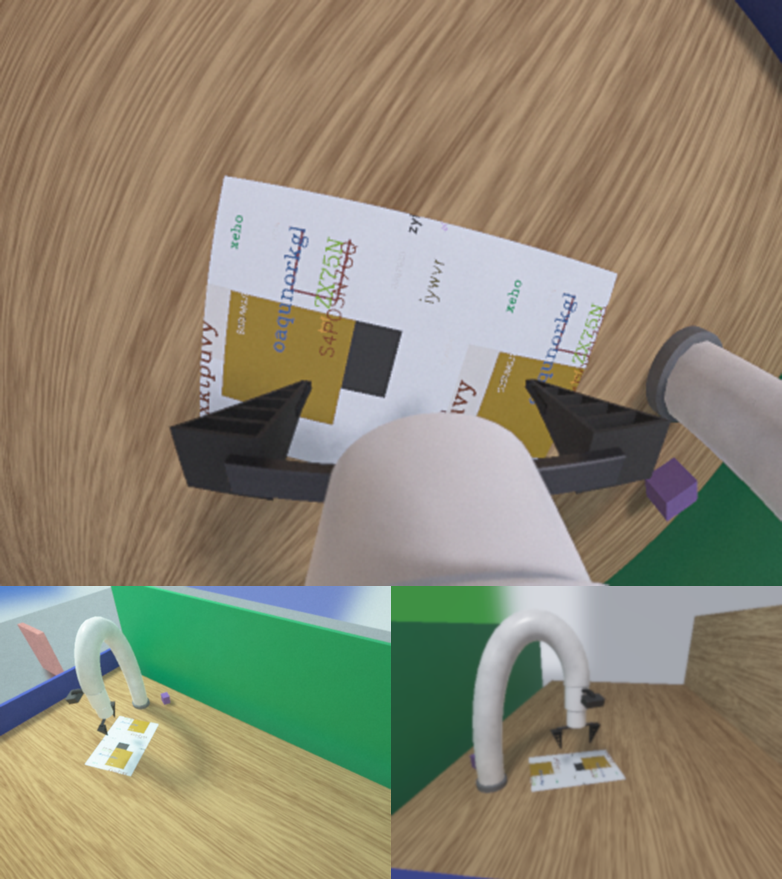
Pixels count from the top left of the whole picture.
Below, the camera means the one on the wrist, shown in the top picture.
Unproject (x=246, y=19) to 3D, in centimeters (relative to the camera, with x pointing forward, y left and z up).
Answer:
(21.2, 10.5, 19.9)

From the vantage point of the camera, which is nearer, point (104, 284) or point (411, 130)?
point (411, 130)

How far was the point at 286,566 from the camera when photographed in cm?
32.5

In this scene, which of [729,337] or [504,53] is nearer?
[504,53]

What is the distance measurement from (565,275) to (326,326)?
17.6cm

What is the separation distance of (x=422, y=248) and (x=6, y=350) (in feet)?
1.541

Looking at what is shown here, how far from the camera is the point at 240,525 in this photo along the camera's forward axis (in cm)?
31.1

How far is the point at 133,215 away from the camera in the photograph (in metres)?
0.244

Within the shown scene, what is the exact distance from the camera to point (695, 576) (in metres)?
0.285

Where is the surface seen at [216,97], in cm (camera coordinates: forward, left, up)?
(22.6, 12.4, 13.9)

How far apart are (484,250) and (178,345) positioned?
24.2cm

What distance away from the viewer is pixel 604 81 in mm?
223

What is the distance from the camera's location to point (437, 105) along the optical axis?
230mm

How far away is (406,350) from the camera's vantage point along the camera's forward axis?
0.267 m

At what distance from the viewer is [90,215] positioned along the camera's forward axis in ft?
0.796

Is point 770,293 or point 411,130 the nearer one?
point 411,130

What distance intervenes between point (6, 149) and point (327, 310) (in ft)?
1.254
